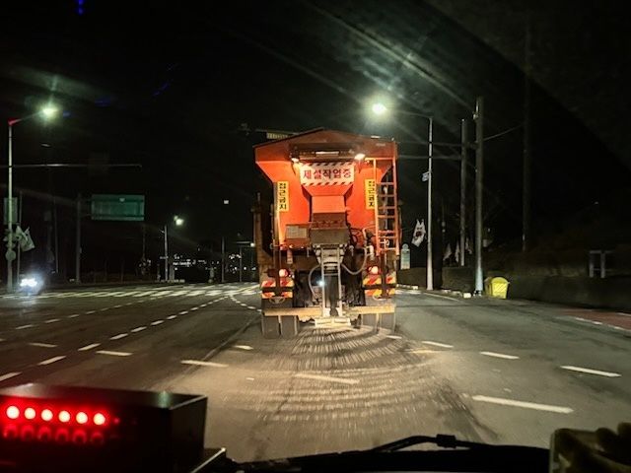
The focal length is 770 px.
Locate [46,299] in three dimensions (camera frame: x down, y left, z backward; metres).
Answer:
(3.00, 12.87, -36.97)

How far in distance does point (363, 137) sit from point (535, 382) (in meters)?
7.35

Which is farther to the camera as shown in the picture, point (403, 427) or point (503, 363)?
point (503, 363)

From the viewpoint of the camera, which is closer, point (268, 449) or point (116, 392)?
point (116, 392)

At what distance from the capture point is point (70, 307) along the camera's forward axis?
2898 cm

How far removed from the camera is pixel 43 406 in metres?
2.97

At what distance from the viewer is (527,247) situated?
38.9m

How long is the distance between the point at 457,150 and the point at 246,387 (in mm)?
38262

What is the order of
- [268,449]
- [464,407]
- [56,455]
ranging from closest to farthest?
[56,455] → [268,449] → [464,407]

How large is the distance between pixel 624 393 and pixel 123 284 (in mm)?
63749

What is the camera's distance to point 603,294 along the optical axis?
2591 cm

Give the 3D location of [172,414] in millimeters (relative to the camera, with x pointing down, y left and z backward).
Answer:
(654, 527, -2836)

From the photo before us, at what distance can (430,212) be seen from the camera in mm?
45938

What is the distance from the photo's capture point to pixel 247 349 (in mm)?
14703

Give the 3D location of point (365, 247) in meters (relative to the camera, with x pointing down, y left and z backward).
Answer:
(0.24, -1.07, -16.61)

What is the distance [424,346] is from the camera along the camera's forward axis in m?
14.8

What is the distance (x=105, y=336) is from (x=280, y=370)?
703cm

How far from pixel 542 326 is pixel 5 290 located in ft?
127

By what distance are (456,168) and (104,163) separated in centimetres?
3337

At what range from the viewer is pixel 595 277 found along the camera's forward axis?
2723 centimetres

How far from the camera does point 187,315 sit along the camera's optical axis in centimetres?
2431

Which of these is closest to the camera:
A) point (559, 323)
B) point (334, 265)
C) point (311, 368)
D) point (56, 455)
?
point (56, 455)

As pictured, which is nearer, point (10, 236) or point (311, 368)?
point (311, 368)
